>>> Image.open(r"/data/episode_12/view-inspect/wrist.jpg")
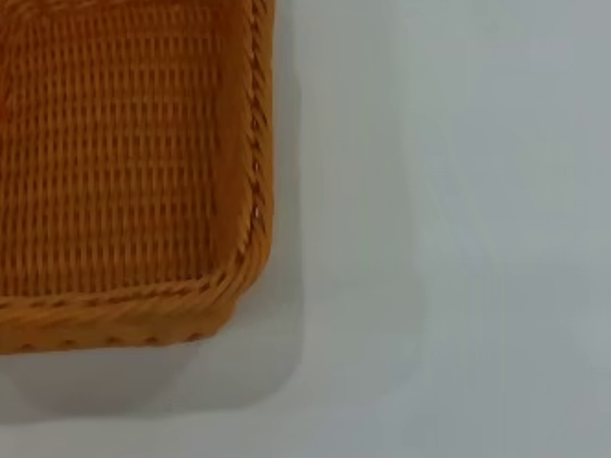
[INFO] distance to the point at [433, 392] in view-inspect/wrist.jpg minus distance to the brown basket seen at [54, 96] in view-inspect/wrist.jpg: -4.5 inches.
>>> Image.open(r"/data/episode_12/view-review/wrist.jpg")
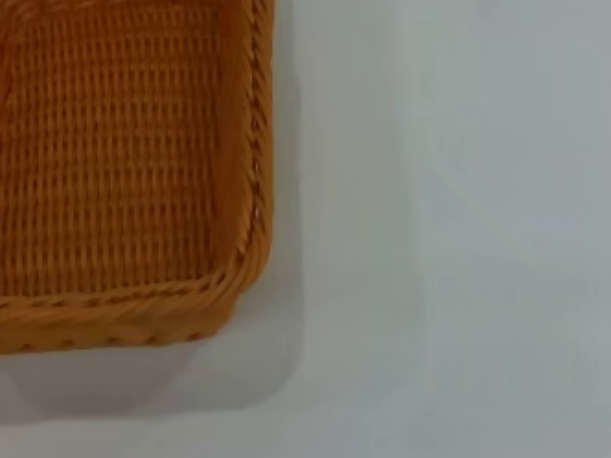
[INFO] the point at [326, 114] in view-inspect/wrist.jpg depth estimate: 24.4 inches.
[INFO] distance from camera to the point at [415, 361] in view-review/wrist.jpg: 20.9 inches.
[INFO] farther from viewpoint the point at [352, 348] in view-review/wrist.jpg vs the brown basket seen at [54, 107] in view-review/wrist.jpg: The brown basket seen at [54, 107] in view-review/wrist.jpg.
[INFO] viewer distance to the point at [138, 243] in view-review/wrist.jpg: 22.6 inches.
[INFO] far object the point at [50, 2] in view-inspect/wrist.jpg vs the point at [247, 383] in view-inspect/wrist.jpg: The point at [50, 2] in view-inspect/wrist.jpg.
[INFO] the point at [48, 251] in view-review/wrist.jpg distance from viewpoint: 22.6 inches.
